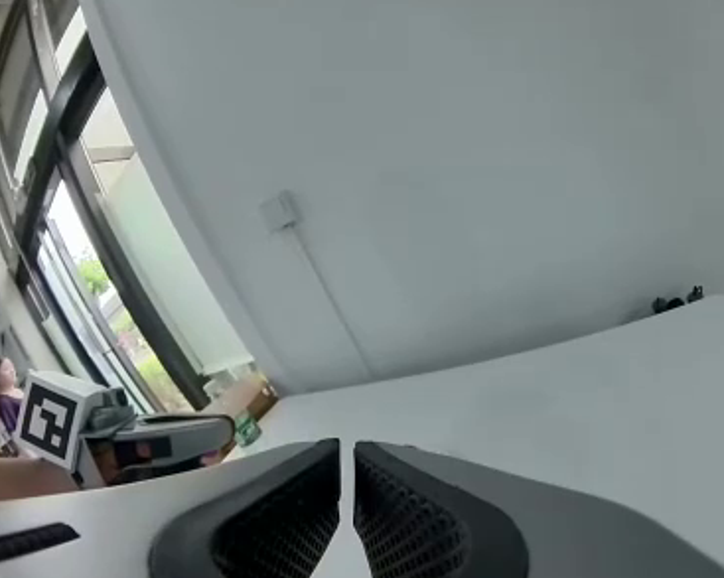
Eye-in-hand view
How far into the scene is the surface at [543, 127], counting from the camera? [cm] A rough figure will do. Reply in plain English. Close to 51 cm.
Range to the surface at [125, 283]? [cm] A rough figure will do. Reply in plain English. I'd estimate 139 cm.
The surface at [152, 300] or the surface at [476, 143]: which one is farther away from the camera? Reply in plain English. The surface at [152, 300] is the farther one.
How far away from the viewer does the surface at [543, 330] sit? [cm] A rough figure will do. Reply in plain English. Roughly 65 cm from the viewpoint.
